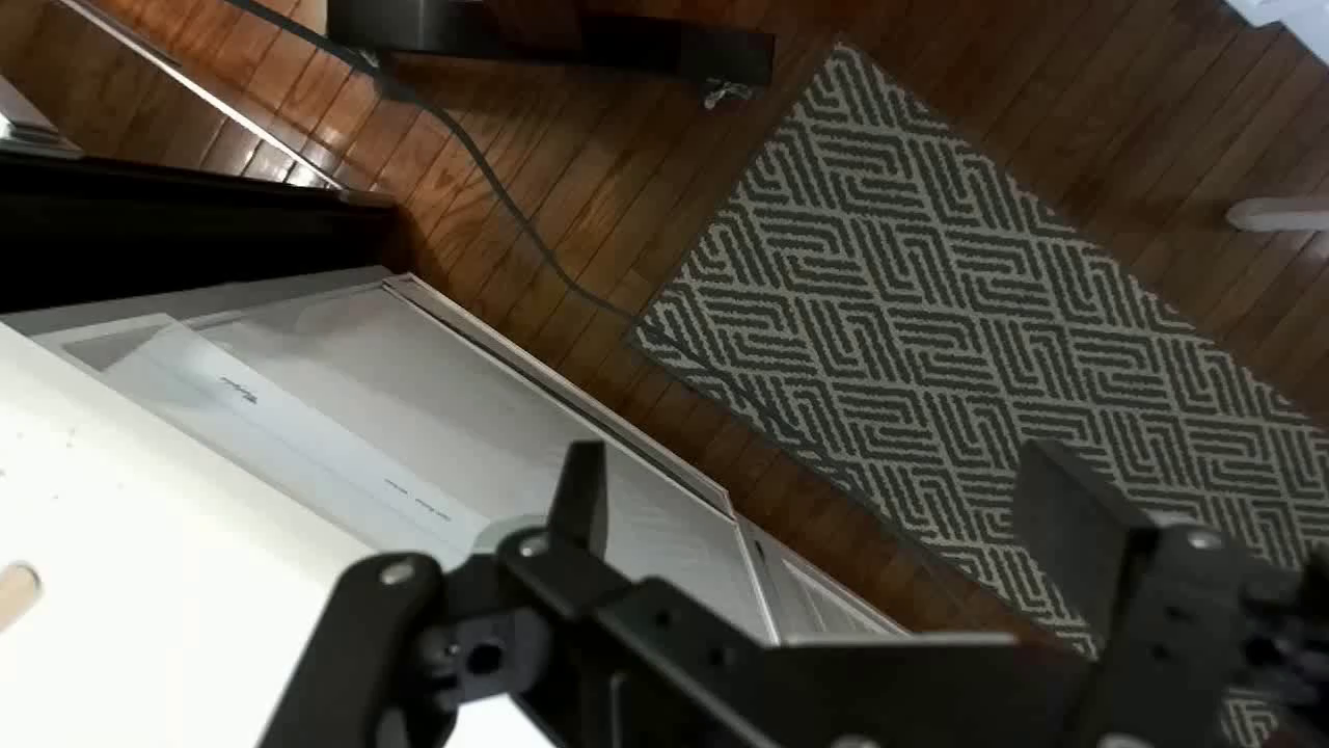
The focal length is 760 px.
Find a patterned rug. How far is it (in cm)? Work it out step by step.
Position in the image: (897, 315)
Edge pixels: (905, 532), (1109, 257)
Size in pixels = √((1109 − 905)² + (532 − 257)²) = 342 px
Real size ≈ 61.4 cm
Depth = focal length × real size / size in pixels = 760 × 61.4 / 342 = 136.4 cm
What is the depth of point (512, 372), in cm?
107.7
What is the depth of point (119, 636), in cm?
37.4
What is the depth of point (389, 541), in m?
0.48
